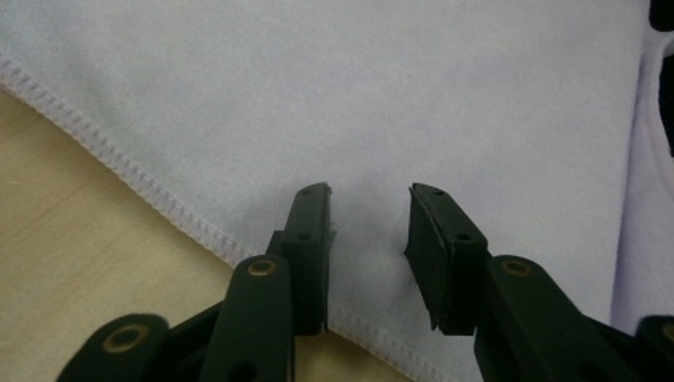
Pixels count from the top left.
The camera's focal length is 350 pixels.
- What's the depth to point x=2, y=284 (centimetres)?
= 10
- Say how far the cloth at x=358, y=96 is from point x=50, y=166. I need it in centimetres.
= 12
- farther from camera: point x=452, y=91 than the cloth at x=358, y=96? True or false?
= true
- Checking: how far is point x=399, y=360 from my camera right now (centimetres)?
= 10
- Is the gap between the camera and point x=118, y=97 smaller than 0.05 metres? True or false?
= false
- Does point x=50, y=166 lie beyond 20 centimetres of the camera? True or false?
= false
